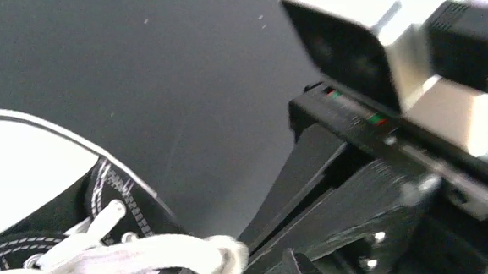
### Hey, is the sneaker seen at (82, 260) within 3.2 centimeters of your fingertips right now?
no

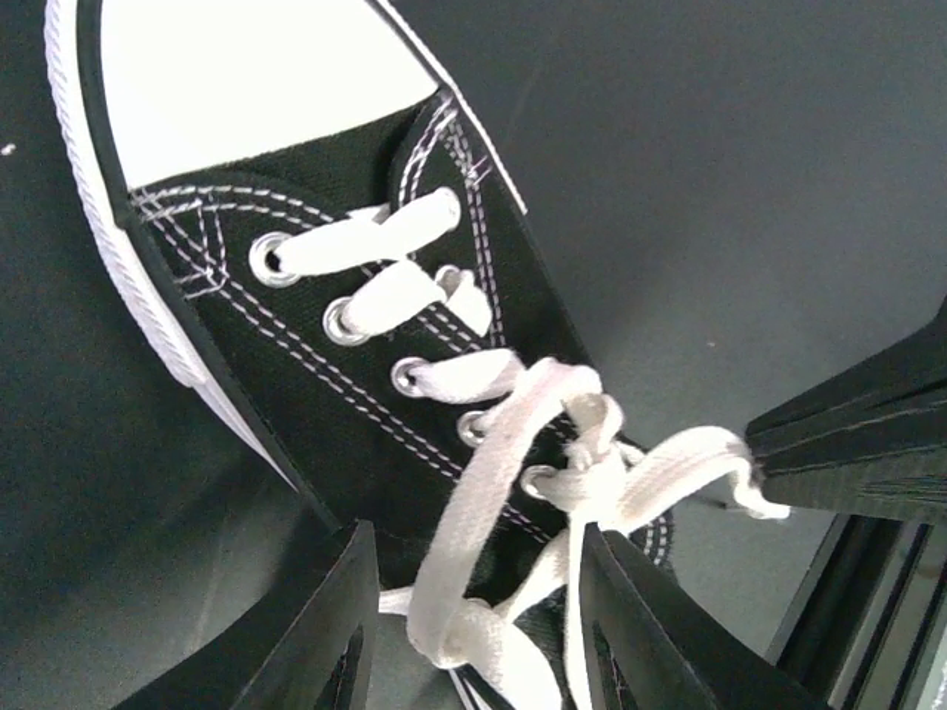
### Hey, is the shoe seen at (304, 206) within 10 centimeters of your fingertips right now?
yes

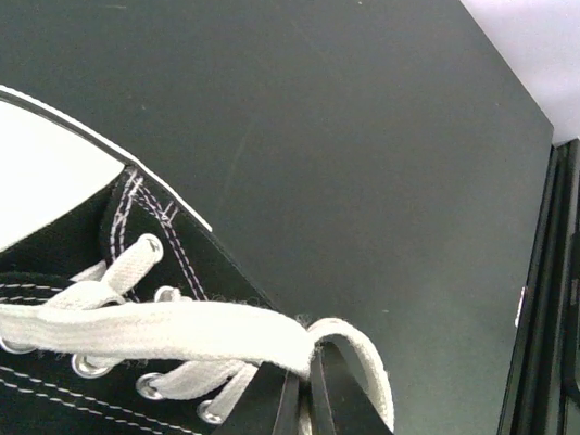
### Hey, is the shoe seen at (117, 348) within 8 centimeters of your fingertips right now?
yes

